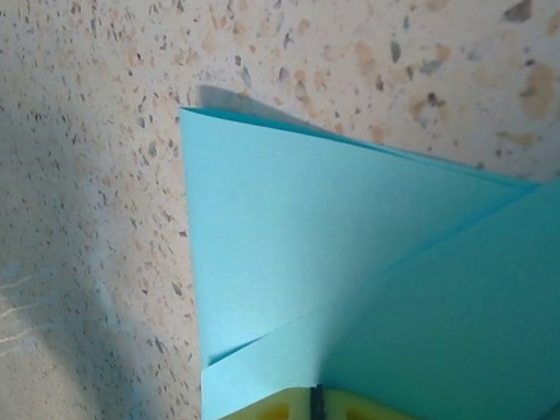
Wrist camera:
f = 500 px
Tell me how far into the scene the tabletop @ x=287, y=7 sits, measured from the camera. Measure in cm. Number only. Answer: 7.8
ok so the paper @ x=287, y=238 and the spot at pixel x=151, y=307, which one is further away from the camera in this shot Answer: spot at pixel x=151, y=307
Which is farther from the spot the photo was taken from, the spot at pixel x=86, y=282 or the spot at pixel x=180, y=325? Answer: spot at pixel x=86, y=282
